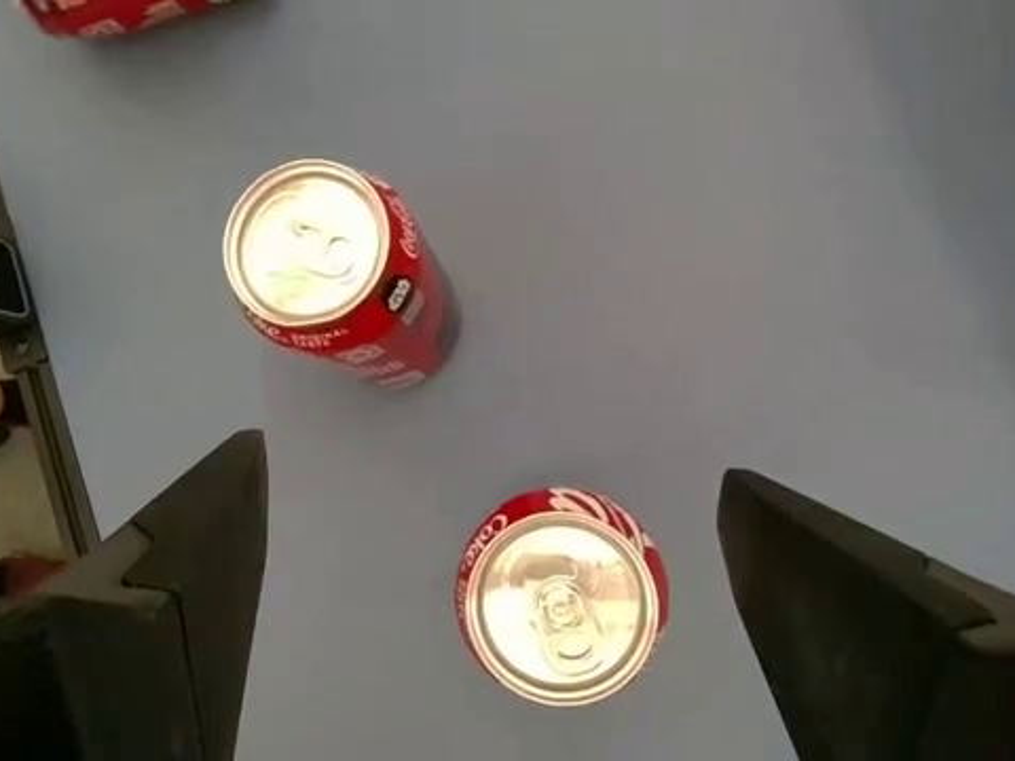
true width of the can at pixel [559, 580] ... 59 mm
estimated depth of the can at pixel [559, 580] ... 190 mm
